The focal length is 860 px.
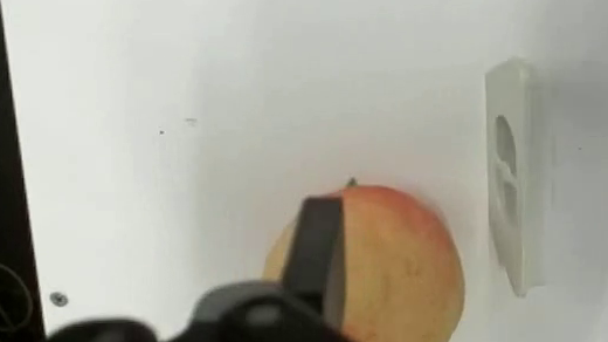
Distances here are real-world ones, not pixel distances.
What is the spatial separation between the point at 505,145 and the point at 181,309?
163 millimetres

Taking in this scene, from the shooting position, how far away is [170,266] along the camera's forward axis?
0.375m

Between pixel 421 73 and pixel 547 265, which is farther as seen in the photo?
pixel 547 265

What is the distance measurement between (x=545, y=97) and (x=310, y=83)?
0.283ft

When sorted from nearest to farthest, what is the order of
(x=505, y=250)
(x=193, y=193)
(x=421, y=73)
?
(x=421, y=73) → (x=505, y=250) → (x=193, y=193)

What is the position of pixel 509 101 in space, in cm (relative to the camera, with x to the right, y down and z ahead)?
(7.3, -2.5, 29.8)

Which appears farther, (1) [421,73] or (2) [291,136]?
(2) [291,136]

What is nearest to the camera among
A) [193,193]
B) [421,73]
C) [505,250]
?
[421,73]

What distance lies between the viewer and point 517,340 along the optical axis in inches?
14.03

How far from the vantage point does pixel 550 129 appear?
0.307 meters

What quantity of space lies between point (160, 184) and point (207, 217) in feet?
0.075

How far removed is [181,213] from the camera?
14.17 inches

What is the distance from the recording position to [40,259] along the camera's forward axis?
0.388 m

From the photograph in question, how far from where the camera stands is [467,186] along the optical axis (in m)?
0.326

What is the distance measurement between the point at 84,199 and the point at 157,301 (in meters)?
0.055

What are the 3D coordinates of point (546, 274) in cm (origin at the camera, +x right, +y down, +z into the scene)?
(9.8, 4.2, 33.7)

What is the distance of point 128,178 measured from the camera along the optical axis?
35.7 centimetres

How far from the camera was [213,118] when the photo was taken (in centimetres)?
33.5

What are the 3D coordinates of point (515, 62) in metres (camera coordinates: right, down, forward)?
(0.074, -0.038, 0.294)

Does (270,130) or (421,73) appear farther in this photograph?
(270,130)

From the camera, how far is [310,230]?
143 millimetres

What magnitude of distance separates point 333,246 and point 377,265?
15.7 centimetres

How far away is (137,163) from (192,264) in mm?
50
